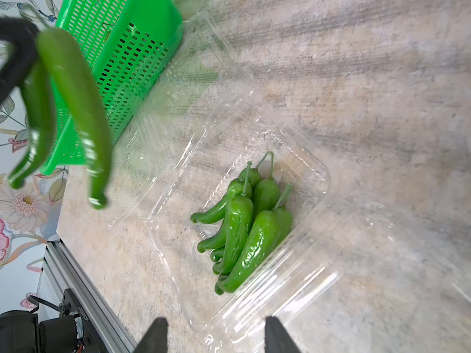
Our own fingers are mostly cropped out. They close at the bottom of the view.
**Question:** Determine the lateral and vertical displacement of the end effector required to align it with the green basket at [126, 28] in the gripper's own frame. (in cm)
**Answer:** The gripper should go 10.9 cm to the left and 13.0 cm up.

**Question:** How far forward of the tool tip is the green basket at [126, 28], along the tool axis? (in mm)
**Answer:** It's 281 mm.

